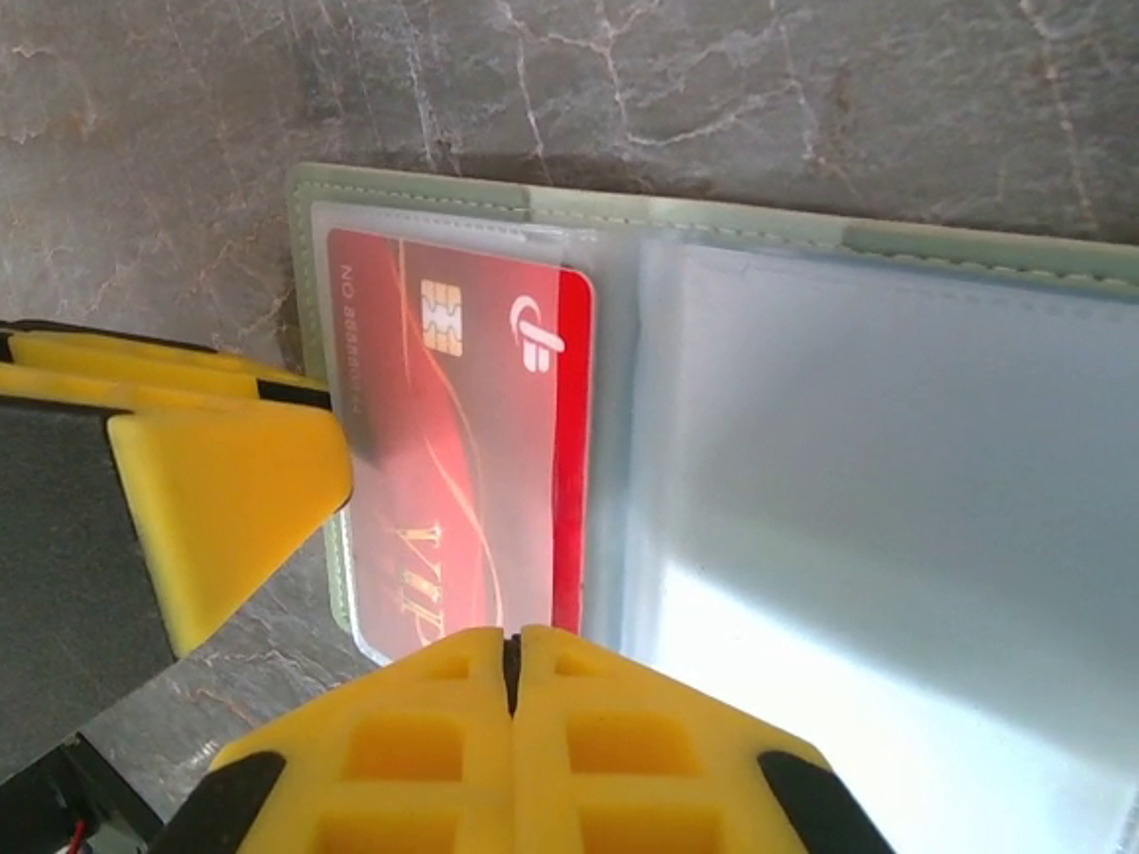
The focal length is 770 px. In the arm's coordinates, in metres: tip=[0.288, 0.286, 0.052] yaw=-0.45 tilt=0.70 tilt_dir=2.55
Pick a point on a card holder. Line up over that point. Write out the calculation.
Card holder: pixel (864, 235)
Where the gripper would land: (630, 571)
Gap right in the picture ≈ 0.023 m
Gap up in the picture ≈ 0.050 m
Picture right, in the arm's axes = (cos(yaw), sin(yaw)) = (cos(-0.45), sin(-0.45)) = (0.900, -0.435)
Picture up, in the arm's axes = (-sin(yaw), cos(yaw)) = (0.435, 0.900)
Move = gap right × picture right + gap up × picture up = 0.023 × (0.900, -0.435) + 0.050 × (0.435, 0.900) = (0.042, 0.035) m
Goal = tip + move = (0.288, 0.286) + (0.042, 0.035) = (0.330, 0.321) m
Distance to move = √(0.042² + 0.035²) = 0.055 m
Lined up before the move (within 0.02 m)? 0.055 ≥ 0.02, so no
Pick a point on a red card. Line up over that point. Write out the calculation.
Red card: pixel (453, 443)
Where the gripper would land: (630, 571)
Gap right in the picture ≈ -0.031 m
Gap up in the picture ≈ 0.012 m
Picture right, in the arm's axes = (cos(yaw), sin(yaw)) = (cos(-0.45), sin(-0.45)) = (0.900, -0.435)
Picture up, in the arm's axes = (-sin(yaw), cos(yaw)) = (0.435, 0.900)
Move = gap right × picture right + gap up × picture up = -0.031 × (0.900, -0.435) + 0.012 × (0.435, 0.900) = (-0.023, 0.024) m
Goal = tip + move = (0.288, 0.286) + (-0.023, 0.024) = (0.265, 0.310) m
Distance to move = √((-0.023)² + 0.024²) = 0.033 m
Lined up before the move (within 0.02 m)? 0.033 ≥ 0.02, so no
